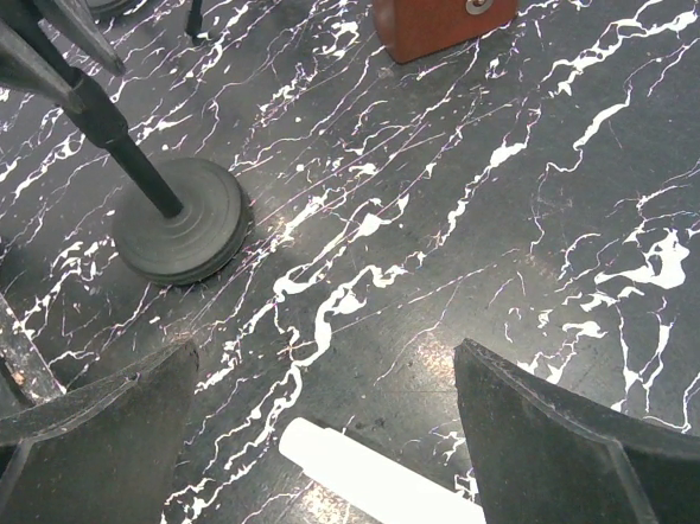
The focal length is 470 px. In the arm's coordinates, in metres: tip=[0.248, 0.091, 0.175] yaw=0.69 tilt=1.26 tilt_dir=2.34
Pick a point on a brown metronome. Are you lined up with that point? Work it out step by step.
Brown metronome: at (415, 29)
Spot straight below the gripper: (386, 413)
Gap right in the image ~ 0.041 m
Gap up in the image ~ 0.284 m
Image right, in the arm's axes = (cos(yaw), sin(yaw)) = (cos(0.69), sin(0.69)) = (0.771, 0.637)
Image up, in the arm's axes = (-sin(yaw), cos(yaw)) = (-0.637, 0.771)
Move = gap right * image right + gap up * image up = 0.041 * (0.771, 0.637) + 0.284 * (-0.637, 0.771) = (-0.149, 0.245) m
Target = tip + move = (0.248, 0.091) + (-0.149, 0.245) = (0.099, 0.336) m
Length of the move = sqrt((-0.149)**2 + 0.245**2) = 0.287 m
Lined up (within 0.02 m)? 0.287 >= 0.02, so no
